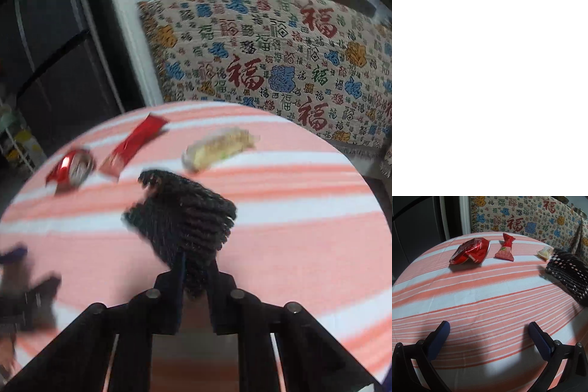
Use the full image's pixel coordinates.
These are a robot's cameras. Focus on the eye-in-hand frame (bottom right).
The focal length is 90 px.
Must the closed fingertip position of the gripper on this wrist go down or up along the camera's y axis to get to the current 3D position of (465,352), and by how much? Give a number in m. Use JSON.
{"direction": "down", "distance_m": 0.032}

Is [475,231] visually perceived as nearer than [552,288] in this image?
No

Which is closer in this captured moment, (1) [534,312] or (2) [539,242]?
(1) [534,312]

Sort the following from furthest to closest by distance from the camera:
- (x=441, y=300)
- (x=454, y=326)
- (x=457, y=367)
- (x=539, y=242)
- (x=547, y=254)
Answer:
(x=539, y=242) → (x=547, y=254) → (x=441, y=300) → (x=454, y=326) → (x=457, y=367)

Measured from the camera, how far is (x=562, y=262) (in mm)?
137

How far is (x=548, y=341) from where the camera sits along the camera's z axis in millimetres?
65

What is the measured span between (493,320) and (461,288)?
74 millimetres

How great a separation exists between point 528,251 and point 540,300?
0.599 feet

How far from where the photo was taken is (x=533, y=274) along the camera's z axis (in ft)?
0.583

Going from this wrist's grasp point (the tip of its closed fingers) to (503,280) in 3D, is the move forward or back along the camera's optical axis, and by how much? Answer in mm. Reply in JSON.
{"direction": "forward", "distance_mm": 33}

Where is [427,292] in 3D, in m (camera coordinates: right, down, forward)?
(-0.114, -0.002, 0.141)

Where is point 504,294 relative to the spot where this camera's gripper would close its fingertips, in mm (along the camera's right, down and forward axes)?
(25, -36, 14)

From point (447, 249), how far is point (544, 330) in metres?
0.312

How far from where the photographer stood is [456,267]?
18.4cm

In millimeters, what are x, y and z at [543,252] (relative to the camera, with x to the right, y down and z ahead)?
(149, -118, 210)

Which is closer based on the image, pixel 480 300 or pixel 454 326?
pixel 454 326

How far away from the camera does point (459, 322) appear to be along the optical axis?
0.114 metres

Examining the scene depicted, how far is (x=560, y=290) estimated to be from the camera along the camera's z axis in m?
0.155

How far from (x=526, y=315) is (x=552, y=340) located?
59 mm

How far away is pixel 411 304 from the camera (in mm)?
125

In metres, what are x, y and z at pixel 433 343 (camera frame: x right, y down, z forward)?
(-0.052, 0.046, 0.066)

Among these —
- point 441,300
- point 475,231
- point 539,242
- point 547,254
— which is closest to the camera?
point 441,300

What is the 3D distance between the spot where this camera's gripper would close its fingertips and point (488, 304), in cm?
2.2

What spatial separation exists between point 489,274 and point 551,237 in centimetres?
77.5

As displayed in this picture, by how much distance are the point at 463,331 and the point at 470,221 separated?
64.8 centimetres

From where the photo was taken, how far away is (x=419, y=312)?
0.382 ft

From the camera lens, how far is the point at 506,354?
92 millimetres
